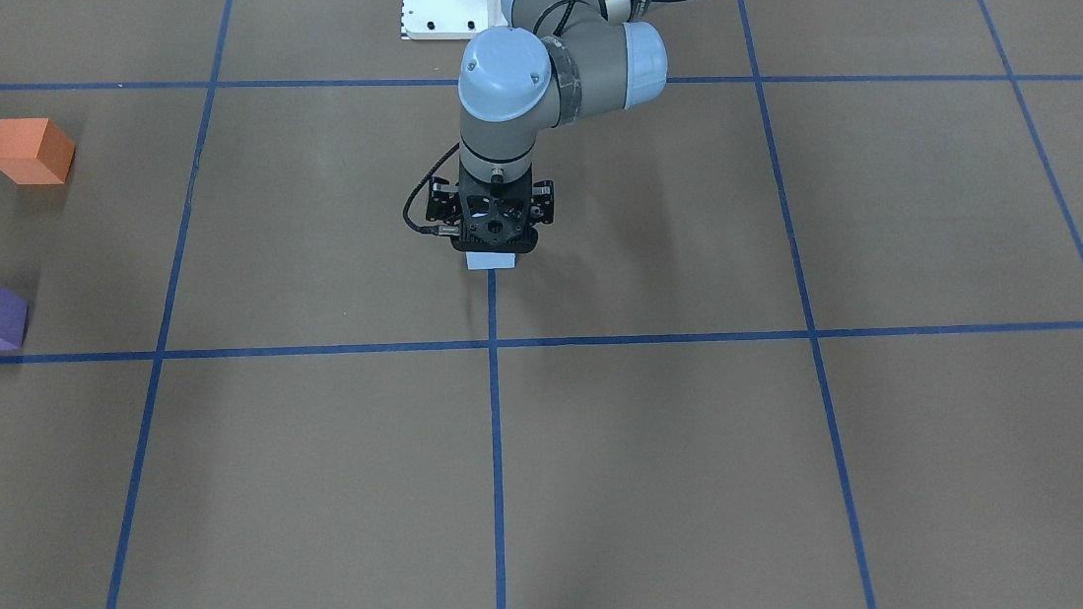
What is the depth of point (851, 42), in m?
1.06
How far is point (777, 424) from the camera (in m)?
0.81
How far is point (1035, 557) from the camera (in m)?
0.76
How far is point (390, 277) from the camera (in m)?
0.86
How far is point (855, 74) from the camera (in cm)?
103.5
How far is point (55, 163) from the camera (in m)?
0.88
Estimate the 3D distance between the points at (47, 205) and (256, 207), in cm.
26.6
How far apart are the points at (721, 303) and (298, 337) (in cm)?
53.0
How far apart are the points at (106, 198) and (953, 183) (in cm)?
115.5
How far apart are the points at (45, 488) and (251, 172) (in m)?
0.43
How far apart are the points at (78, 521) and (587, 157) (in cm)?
73.8
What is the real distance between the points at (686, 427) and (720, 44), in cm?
59.5
